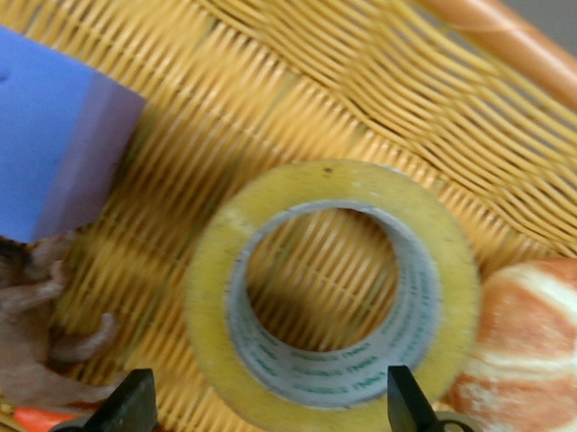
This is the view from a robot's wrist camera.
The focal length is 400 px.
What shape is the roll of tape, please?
A round ring
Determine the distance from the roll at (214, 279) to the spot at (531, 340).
The spot at (531, 340) lies at a distance from the roll at (214, 279) of about 130 mm.
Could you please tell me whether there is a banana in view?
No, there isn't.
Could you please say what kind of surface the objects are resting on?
A woven wicker basket
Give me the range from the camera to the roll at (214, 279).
The image puts the roll at (214, 279) at a depth of 147 mm.
